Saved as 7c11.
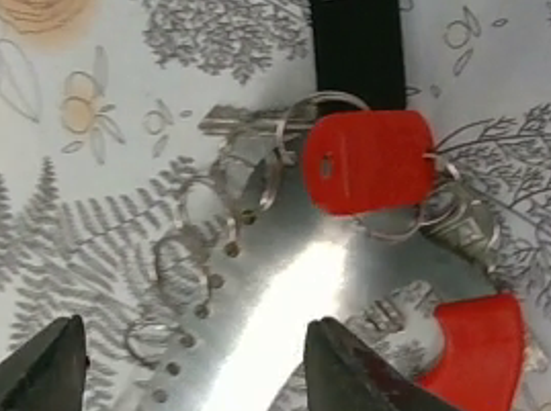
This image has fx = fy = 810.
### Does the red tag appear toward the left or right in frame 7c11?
Right.

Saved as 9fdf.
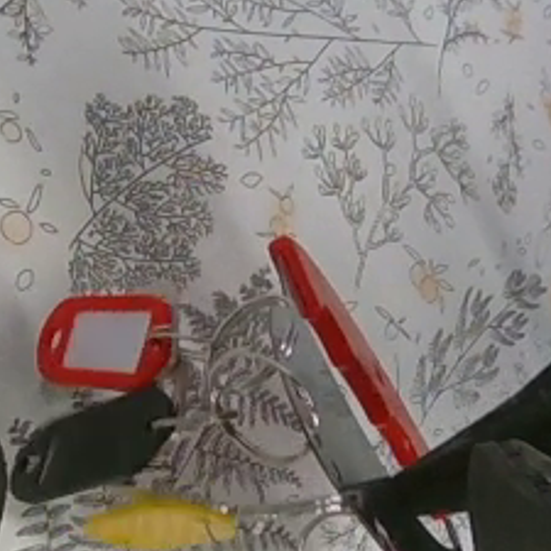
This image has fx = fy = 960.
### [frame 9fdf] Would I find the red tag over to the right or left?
Left.

